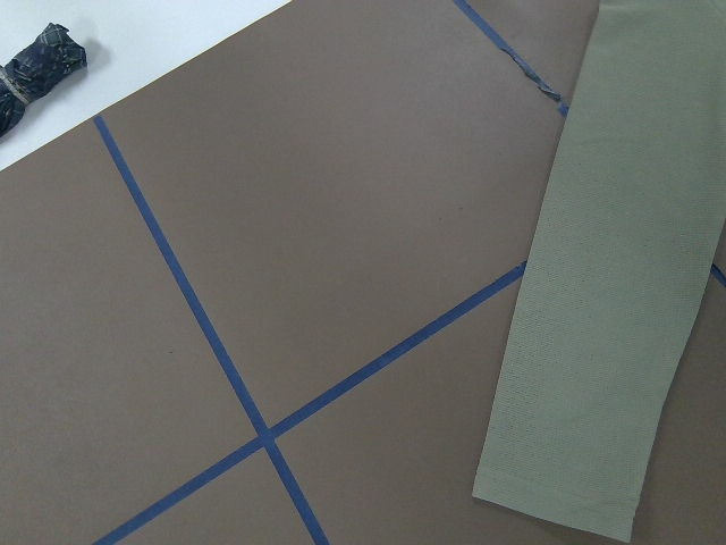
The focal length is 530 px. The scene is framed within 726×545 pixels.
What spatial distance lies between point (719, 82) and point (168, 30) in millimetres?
674

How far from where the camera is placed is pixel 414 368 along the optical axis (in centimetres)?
45.2

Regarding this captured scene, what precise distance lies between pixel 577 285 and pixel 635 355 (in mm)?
73

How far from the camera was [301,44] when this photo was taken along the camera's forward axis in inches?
22.63

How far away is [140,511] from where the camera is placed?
0.439 metres

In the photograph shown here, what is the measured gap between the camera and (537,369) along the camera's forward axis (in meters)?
0.439

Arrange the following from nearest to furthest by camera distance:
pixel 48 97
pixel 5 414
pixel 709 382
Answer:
pixel 709 382, pixel 5 414, pixel 48 97

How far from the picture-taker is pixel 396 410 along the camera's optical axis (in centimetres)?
44.2

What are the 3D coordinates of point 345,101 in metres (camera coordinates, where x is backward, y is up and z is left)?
(-0.545, 0.180, 0.019)

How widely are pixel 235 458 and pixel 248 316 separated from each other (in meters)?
0.123

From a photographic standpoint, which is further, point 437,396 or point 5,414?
point 5,414

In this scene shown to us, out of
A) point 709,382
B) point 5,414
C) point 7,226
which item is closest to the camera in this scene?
point 709,382

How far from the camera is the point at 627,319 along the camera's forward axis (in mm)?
444

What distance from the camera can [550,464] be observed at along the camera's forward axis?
1.361 ft

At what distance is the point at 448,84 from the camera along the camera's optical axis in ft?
1.766

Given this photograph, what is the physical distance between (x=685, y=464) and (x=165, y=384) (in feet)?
1.422

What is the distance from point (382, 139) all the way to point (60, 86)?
492mm

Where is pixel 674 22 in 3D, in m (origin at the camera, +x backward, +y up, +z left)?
(-0.532, 0.257, -0.315)

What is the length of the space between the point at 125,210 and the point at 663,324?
51.0 centimetres

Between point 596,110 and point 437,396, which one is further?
point 596,110

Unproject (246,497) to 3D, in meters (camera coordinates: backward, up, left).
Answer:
(-0.433, -0.183, 0.096)

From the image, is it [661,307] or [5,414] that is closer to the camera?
[661,307]

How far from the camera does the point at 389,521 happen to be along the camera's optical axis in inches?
16.38
